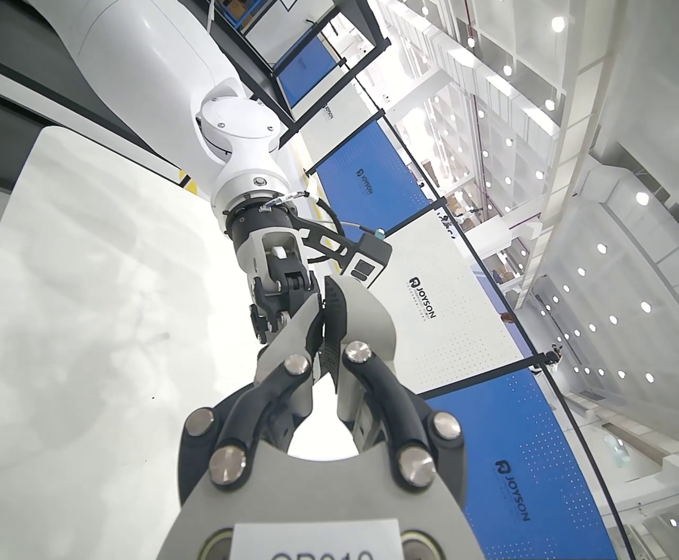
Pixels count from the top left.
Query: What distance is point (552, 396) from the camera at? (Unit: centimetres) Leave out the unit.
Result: 120.2
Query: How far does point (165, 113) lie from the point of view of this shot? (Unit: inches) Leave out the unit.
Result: 8.4
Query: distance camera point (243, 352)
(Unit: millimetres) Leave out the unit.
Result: 404
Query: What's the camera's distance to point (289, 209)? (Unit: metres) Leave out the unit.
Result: 0.253
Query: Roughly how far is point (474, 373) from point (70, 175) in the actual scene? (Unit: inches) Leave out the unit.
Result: 67.2
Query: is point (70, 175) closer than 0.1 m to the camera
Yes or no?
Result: no
